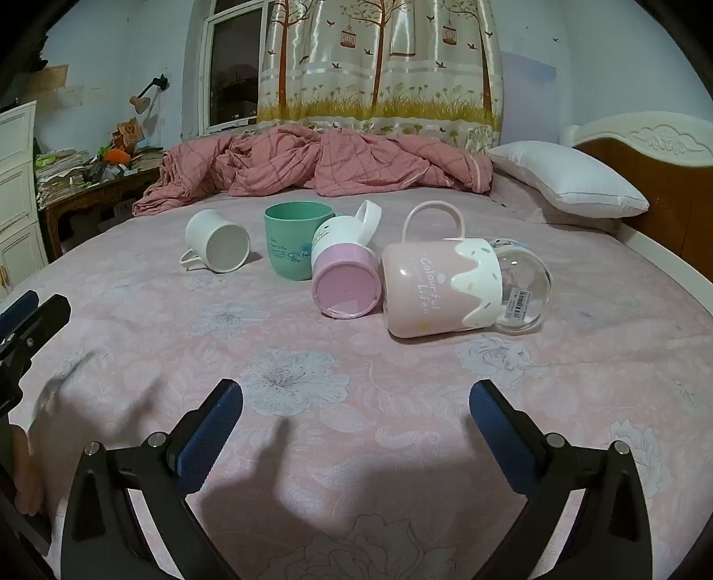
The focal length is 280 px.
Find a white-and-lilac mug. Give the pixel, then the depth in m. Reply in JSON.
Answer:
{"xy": [345, 267], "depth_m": 0.234}

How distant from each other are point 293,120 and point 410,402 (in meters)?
1.40

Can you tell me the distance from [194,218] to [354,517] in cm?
44.5

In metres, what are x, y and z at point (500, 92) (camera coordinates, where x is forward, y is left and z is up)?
(0.867, -0.677, 0.976)

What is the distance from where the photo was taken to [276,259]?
1.116 feet

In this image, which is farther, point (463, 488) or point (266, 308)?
point (266, 308)

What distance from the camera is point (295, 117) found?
1.11m

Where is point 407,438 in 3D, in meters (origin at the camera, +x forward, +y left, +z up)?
(0.136, -0.028, -0.076)

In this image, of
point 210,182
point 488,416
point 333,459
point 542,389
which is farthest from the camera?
point 210,182

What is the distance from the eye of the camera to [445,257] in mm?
201

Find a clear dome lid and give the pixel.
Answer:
[521,290]

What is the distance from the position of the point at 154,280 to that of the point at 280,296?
0.735 feet

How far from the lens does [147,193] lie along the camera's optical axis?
3.020 feet

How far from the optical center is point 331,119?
1102 millimetres

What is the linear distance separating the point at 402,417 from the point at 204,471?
115mm

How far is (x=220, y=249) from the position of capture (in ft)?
1.13

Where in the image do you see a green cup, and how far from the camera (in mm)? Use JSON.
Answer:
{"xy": [292, 239], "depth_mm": 318}

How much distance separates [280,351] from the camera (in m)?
0.21

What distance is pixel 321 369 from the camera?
19.2cm

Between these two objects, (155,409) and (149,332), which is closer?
(155,409)

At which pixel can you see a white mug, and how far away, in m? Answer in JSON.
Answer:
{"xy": [219, 246], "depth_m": 0.341}
